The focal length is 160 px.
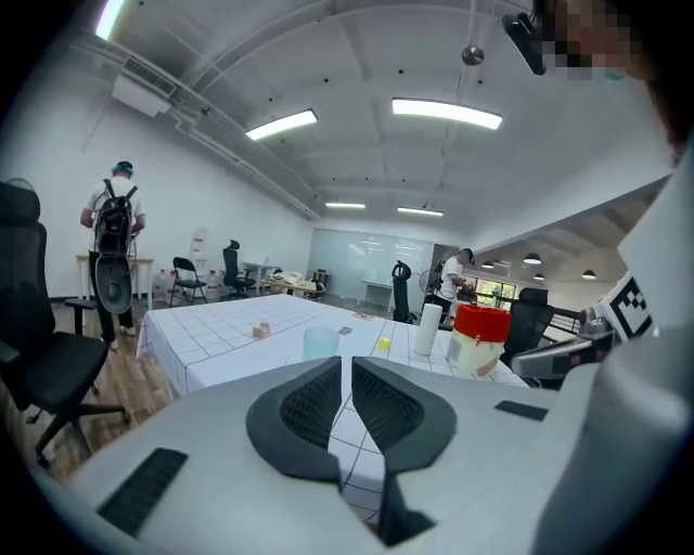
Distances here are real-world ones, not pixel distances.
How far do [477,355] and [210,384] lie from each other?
650 millimetres

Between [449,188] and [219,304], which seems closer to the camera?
[219,304]

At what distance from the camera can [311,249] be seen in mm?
5979

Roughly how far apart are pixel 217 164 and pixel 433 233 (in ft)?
19.61

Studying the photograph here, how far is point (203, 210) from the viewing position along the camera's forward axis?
2.43 metres

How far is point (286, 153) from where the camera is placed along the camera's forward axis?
137.56 inches

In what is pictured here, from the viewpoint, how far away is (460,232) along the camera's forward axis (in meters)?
4.50

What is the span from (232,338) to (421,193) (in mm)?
5251

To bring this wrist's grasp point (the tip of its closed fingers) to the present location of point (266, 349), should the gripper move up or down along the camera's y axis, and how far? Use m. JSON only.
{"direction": "down", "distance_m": 0.141}

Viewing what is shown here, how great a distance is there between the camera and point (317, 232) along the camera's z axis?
234.13 inches

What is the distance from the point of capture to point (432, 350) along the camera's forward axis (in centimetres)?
54.4

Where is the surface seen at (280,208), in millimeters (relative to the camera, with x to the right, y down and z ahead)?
(-2034, -2024, 4456)

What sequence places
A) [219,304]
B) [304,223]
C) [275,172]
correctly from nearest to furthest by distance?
1. [219,304]
2. [275,172]
3. [304,223]

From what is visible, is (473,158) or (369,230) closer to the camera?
(473,158)

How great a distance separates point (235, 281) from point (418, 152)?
183.46 inches

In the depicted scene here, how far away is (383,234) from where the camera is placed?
5.24 metres

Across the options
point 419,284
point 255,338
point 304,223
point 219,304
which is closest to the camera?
point 255,338

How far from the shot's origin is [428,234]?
190.27 inches

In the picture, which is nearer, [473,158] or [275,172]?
[473,158]

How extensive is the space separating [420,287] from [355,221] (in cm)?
311.0

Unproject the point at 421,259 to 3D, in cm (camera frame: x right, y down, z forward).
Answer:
(230.3, -53.7, 492.1)

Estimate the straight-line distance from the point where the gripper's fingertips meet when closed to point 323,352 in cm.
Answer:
23.3

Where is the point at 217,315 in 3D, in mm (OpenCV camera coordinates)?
(-480, 145, 496)

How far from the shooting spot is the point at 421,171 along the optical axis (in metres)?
3.54

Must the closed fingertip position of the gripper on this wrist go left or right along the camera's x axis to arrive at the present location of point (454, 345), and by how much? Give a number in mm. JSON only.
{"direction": "right", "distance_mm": 336}

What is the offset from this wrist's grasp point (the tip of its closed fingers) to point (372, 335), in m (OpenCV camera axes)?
(0.088, 0.185, 0.523)

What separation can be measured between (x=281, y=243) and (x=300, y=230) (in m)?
1.08
